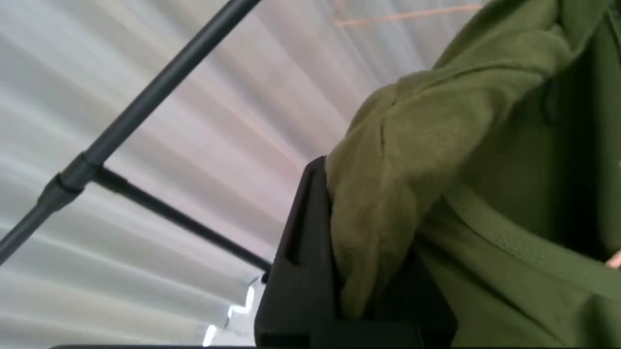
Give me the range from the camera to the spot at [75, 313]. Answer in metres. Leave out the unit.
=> 1.25
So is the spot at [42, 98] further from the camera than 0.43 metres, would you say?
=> Yes
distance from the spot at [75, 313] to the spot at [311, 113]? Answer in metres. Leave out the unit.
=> 1.26
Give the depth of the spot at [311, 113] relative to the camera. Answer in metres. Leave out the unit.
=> 1.26
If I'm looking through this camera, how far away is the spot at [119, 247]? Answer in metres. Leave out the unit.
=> 1.22
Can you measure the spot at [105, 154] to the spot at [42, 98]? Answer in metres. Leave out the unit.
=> 0.69
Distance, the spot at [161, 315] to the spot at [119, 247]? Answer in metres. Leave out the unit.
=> 0.43
